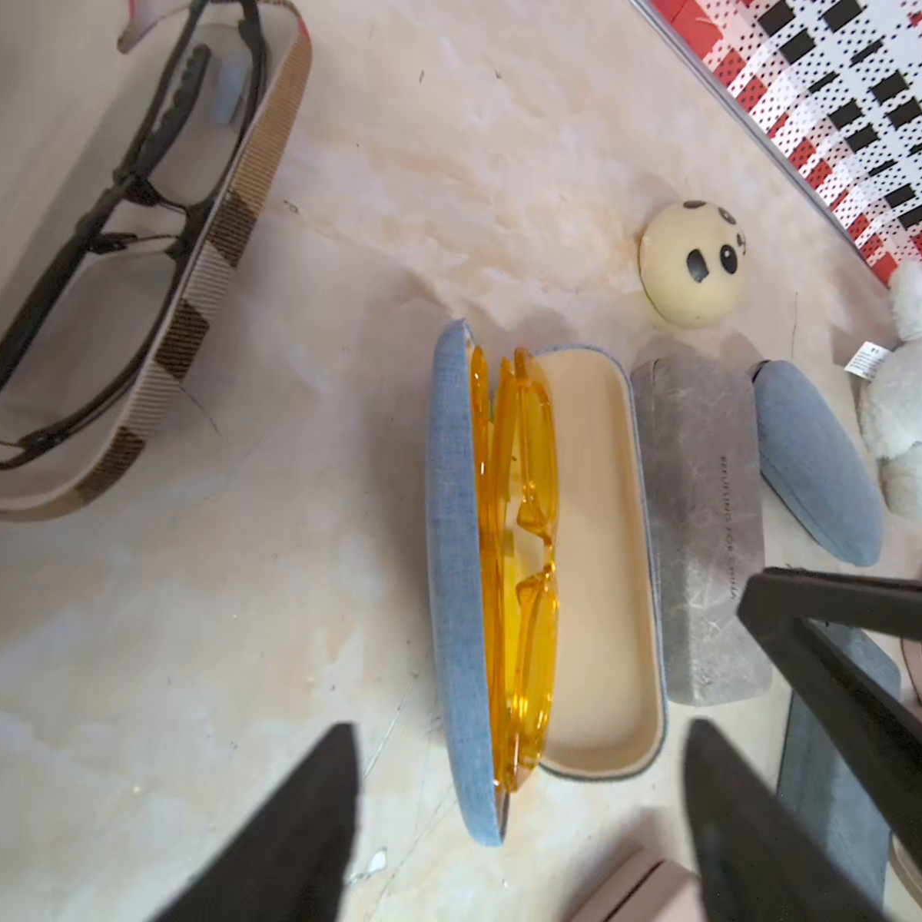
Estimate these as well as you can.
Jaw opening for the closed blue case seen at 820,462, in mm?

Around 59 millimetres, I'd say.

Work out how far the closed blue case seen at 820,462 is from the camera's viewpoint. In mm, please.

Approximately 321 millimetres.

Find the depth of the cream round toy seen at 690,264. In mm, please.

I'd say 279 millimetres.

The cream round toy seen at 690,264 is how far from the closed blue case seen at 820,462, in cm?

About 14 centimetres, straight-line.

